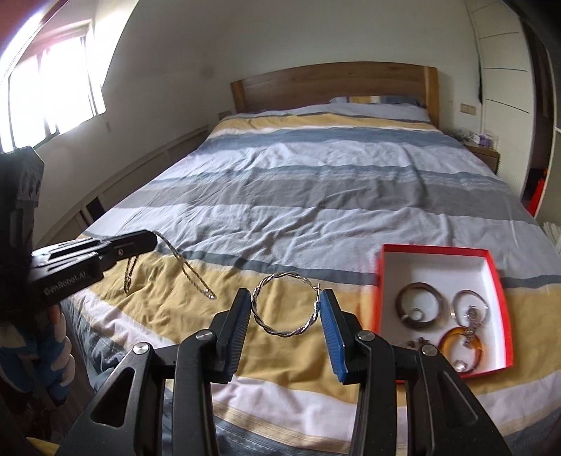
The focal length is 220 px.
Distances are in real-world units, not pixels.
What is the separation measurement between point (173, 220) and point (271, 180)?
0.321 m

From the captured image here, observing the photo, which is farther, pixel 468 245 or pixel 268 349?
pixel 468 245

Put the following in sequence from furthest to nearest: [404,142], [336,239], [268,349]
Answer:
[404,142]
[336,239]
[268,349]

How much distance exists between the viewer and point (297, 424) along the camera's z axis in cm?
17.0

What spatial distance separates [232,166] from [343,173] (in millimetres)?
471

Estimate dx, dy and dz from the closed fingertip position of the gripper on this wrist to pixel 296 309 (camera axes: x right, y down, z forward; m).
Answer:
(0.014, 0.066, 0.174)

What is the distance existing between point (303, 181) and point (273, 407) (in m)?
0.558

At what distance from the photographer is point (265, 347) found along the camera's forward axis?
0.860ft

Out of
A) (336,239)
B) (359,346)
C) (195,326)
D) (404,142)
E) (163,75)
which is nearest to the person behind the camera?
(359,346)

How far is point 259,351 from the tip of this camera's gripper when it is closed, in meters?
0.175

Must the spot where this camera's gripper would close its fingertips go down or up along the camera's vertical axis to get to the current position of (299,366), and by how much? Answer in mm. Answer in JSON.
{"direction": "down", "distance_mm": 120}

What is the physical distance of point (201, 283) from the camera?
368mm

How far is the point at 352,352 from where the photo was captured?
0.071m

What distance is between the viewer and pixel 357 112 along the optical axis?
1.289 meters

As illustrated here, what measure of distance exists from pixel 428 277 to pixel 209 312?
351 millimetres

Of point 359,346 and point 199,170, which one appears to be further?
point 199,170

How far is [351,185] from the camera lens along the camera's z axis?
545mm

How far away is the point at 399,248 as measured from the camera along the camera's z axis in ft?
1.018

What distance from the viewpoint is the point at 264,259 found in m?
0.399

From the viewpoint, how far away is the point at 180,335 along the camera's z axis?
0.282 m

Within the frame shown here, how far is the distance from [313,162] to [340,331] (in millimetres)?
716

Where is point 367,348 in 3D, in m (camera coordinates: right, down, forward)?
(0.031, 0.041, 0.069)

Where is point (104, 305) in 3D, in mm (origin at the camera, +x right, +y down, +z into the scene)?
(-406, 148, 340)

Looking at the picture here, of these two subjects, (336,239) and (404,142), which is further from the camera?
(404,142)

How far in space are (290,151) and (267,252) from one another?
0.614m

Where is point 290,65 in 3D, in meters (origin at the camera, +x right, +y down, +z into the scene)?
(0.047, -1.520, 1.453)

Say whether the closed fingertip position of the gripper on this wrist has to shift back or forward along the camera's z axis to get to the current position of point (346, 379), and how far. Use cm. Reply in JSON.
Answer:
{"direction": "back", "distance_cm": 6.5}
